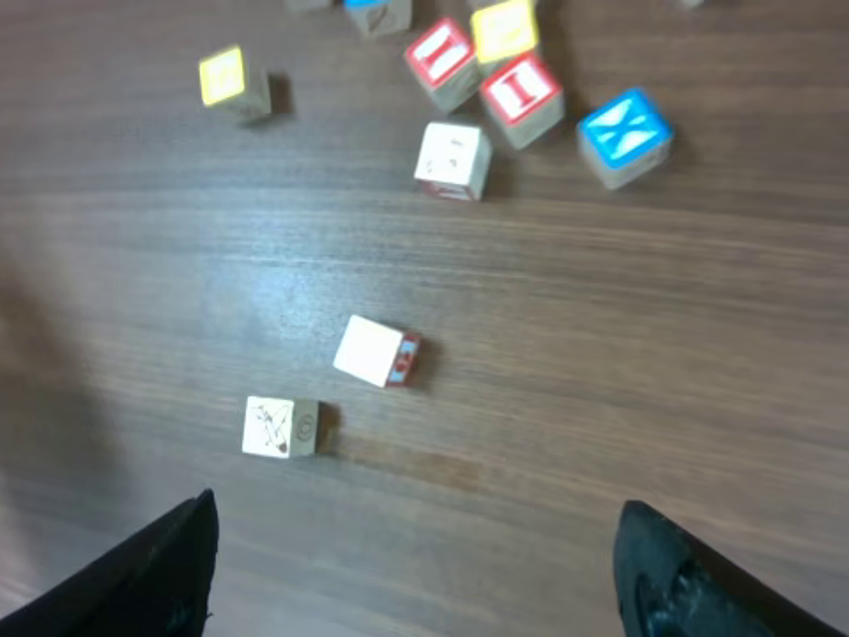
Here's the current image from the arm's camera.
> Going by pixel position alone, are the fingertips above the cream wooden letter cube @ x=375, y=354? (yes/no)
No.
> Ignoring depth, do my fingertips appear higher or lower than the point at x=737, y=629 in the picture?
The fingertips are higher in the picture.
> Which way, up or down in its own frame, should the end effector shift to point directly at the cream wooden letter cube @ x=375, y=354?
You'd move down.
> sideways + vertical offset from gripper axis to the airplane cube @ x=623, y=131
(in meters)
Just 0.10 m right and 0.04 m up.
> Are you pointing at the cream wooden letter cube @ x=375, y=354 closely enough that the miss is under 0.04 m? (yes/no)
no
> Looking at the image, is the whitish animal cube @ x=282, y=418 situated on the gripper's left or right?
For the whitish animal cube @ x=282, y=418, it's left.
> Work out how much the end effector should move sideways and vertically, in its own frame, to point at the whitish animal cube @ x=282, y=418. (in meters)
It's 0.07 m left and 0.10 m down.
